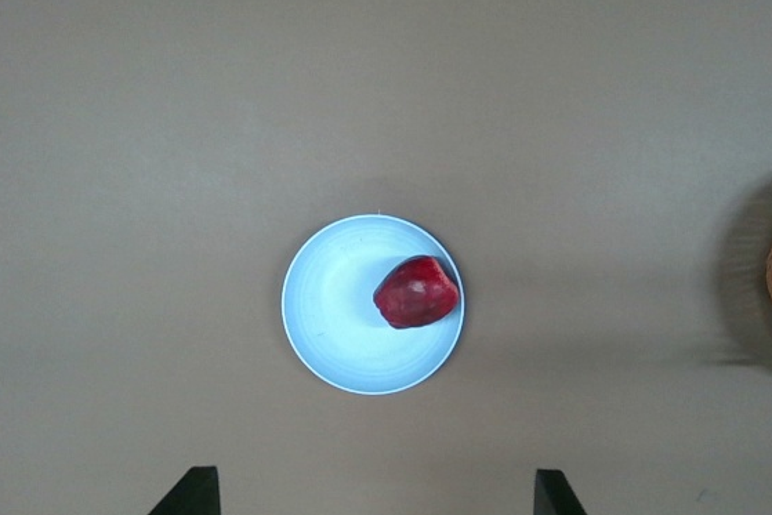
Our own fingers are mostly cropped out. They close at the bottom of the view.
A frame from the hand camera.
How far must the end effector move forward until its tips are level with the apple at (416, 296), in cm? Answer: 37.5 cm or so.
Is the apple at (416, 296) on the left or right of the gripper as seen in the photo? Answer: Looks like right.
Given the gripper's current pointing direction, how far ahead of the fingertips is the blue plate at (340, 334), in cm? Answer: 44.0 cm along the approach axis.
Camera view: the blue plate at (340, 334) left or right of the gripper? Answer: Left for the blue plate at (340, 334).
